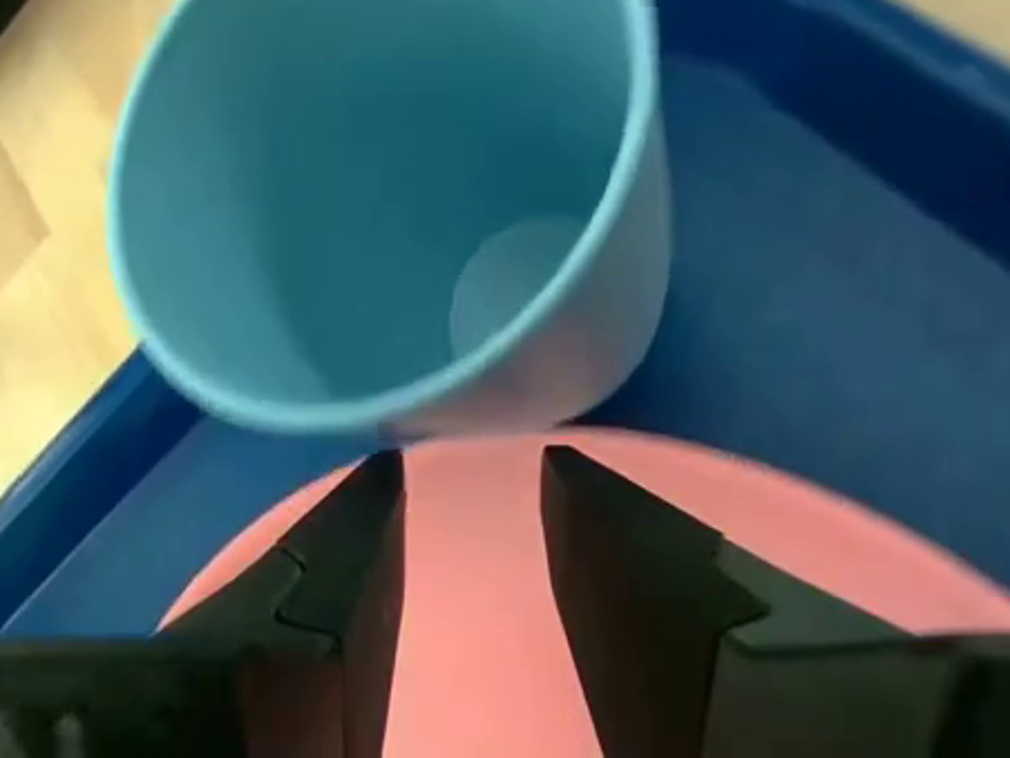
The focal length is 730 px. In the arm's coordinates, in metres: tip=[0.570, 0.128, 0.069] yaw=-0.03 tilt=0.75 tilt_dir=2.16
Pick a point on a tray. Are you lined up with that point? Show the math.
Tray: pixel (892, 345)
Where the gripper would land if lowered straight down: (482, 478)
Error right in the image ~ 0.060 m
Error up in the image ~ 0.027 m
Image right, in the arm's axes = (cos(yaw), sin(yaw)) = (cos(-0.03), sin(-0.03)) = (1.000, -0.030)
Image up, in the arm's axes = (-sin(yaw), cos(yaw)) = (0.030, 1.000)
Move = error right * image right + error up * image up = 0.060 * (1.000, -0.030) + 0.027 * (0.030, 1.000) = (0.061, 0.025) m
New position = tip + move = (0.570, 0.128) + (0.061, 0.025) = (0.631, 0.153) m
Distance to move = sqrt(0.061**2 + 0.025**2) = 0.066 m
Lined up (within 0.02 m)? 0.066 >= 0.02, so no
